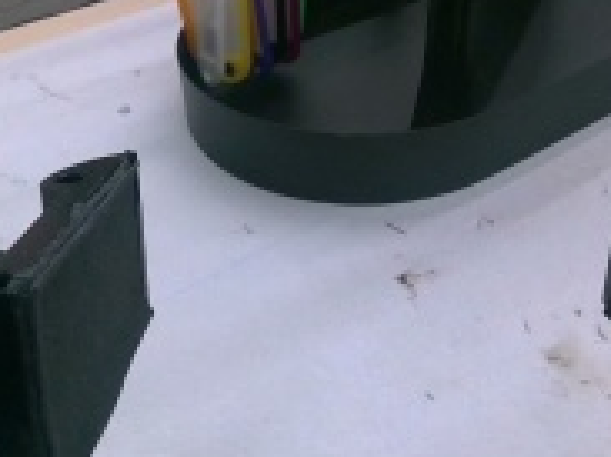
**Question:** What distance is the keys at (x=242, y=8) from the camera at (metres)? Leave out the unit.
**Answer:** 0.288

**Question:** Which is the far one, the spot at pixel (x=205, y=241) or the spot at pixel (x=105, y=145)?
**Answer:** spot at pixel (x=105, y=145)

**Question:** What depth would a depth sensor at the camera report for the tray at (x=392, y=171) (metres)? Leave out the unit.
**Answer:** 0.247

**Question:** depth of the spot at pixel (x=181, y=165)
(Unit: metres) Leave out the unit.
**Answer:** 0.282

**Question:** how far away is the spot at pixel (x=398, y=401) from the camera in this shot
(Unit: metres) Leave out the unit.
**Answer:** 0.194

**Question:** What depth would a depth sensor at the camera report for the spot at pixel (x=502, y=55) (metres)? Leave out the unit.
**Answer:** 0.314

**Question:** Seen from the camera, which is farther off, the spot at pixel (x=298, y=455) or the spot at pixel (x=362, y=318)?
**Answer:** spot at pixel (x=362, y=318)

